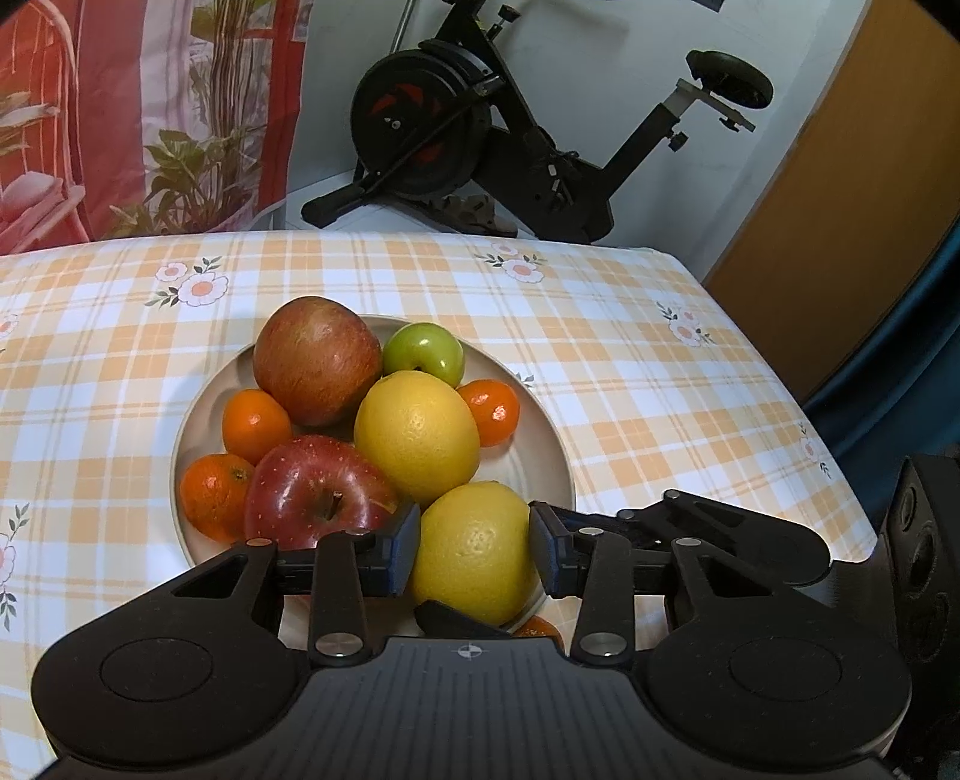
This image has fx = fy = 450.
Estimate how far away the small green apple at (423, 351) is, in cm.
23.9
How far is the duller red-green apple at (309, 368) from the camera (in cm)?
21.6
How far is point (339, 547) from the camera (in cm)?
9.5
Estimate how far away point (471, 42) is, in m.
0.86
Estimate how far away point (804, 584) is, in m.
0.12
